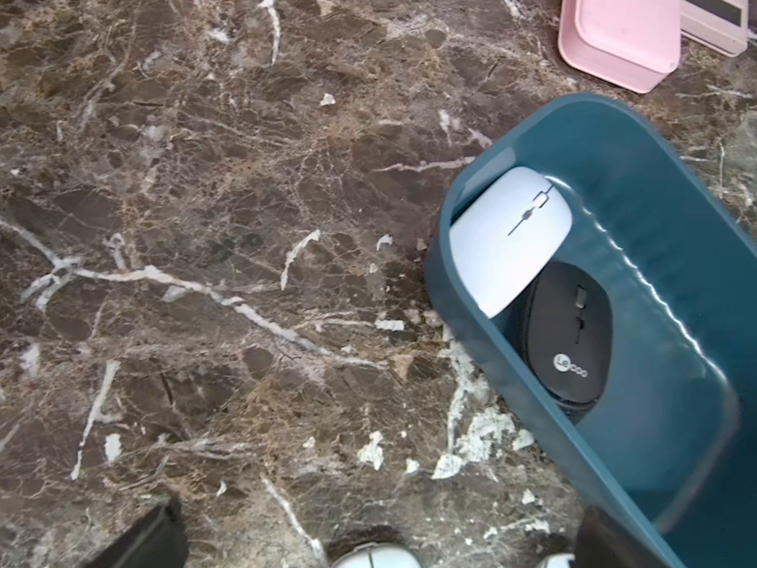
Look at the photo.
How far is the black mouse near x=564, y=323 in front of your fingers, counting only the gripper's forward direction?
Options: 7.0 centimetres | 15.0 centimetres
15.0 centimetres
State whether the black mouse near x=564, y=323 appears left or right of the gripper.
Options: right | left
right
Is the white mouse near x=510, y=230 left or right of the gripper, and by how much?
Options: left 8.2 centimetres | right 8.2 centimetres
right 8.2 centimetres
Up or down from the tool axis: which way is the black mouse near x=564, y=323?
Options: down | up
down
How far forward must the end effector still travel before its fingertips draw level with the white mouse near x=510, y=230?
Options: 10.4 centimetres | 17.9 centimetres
17.9 centimetres
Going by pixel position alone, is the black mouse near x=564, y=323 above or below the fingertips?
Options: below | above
above
